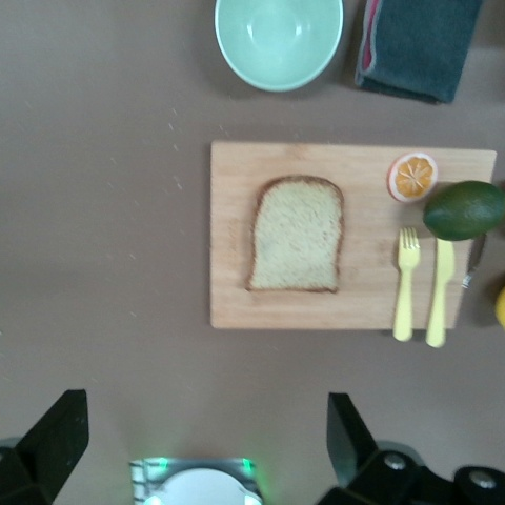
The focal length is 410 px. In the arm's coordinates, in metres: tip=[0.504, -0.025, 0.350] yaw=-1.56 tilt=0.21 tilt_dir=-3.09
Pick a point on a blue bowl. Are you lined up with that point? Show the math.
Blue bowl: at (276, 42)
Spot straight below the gripper: (223, 213)
Offset right in the picture ≈ 0.058 m
Offset up in the picture ≈ 0.182 m
Picture right, in the arm's axes = (cos(yaw), sin(yaw)) = (cos(-1.56), sin(-1.56)) = (0.011, -1.000)
Picture up, in the arm's axes = (-sin(yaw), cos(yaw)) = (1.000, 0.011)
Move = offset right × picture right + offset up × picture up = 0.058 × (0.011, -1.000) + 0.182 × (1.000, 0.011) = (0.183, -0.056) m
New position = tip + move = (0.504, -0.025) + (0.183, -0.056) = (0.687, -0.081) m
Distance to move = √(0.183² + (-0.056)²) = 0.191 m
Lined up (within 0.02 m)? 0.191 ≥ 0.02, so no
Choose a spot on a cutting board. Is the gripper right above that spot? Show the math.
Cutting board: at (241, 167)
Spot straight below the gripper: (223, 213)
Offset right in the picture ≈ 0.022 m
Offset up in the picture ≈ 0.054 m
Picture right, in the arm's axes = (cos(yaw), sin(yaw)) = (cos(-1.56), sin(-1.56)) = (0.011, -1.000)
Picture up, in the arm's axes = (-sin(yaw), cos(yaw)) = (1.000, 0.011)
Move = offset right × picture right + offset up × picture up = 0.022 × (0.011, -1.000) + 0.054 × (1.000, 0.011) = (0.054, -0.021) m
New position = tip + move = (0.504, -0.025) + (0.054, -0.021) = (0.558, -0.046) m
Distance to move = √(0.054² + (-0.021)²) = 0.058 m
Lined up (within 0.02 m)? 0.058 ≥ 0.02, so no
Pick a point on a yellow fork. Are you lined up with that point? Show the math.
Yellow fork: at (409, 247)
Spot straight below the gripper: (223, 213)
Offset right in the picture ≈ 0.226 m
Offset up in the picture ≈ -0.043 m
Picture right, in the arm's axes = (cos(yaw), sin(yaw)) = (cos(-1.56), sin(-1.56)) = (0.011, -1.000)
Picture up, in the arm's axes = (-sin(yaw), cos(yaw)) = (1.000, 0.011)
Move = offset right × picture right + offset up × picture up = 0.226 × (0.011, -1.000) + (-0.043) × (1.000, 0.011) = (-0.041, -0.226) m
New position = tip + move = (0.504, -0.025) + (-0.041, -0.226) = (0.463, -0.251) m
Distance to move = √((-0.041)² + (-0.226)²) = 0.230 m
Lined up (within 0.02 m)? 0.230 ≥ 0.02, so no
